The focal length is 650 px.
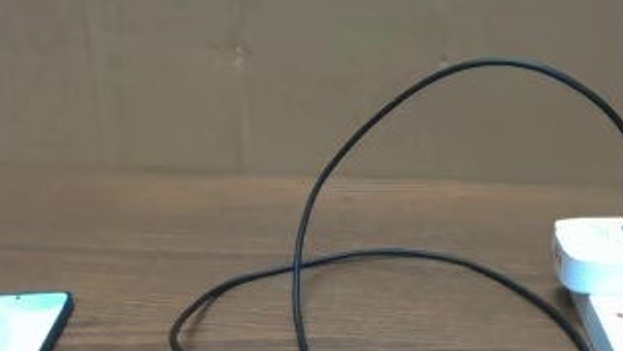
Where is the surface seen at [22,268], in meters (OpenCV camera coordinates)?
(-0.222, 0.072, 0.497)

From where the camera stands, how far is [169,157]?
2.175 ft

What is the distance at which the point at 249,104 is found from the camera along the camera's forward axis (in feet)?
2.064

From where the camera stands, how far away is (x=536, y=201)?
57.3 cm

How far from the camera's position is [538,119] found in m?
0.589

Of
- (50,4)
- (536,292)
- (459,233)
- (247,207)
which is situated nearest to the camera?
(536,292)

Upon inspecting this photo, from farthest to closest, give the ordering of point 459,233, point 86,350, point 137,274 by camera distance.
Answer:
1. point 459,233
2. point 137,274
3. point 86,350

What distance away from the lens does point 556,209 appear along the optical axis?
55.5 centimetres

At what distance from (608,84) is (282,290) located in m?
0.344

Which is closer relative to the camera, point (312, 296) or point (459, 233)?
point (312, 296)

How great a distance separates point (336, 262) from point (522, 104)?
0.783 feet

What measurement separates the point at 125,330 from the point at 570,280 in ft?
0.942

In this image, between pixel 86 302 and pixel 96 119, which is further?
pixel 96 119

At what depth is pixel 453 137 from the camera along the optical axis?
1.995ft

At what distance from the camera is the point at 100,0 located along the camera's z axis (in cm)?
61.8

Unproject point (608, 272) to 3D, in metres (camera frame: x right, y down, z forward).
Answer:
(0.180, 0.059, 0.383)

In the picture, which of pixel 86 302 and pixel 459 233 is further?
pixel 459 233

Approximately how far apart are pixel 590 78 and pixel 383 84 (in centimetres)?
18.3

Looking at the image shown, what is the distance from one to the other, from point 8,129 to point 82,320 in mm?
331

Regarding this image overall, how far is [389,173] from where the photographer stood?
63.1cm

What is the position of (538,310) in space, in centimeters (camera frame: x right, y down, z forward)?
(15.1, 9.0, 42.1)

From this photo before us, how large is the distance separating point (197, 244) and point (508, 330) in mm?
252

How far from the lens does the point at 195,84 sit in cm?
63.2
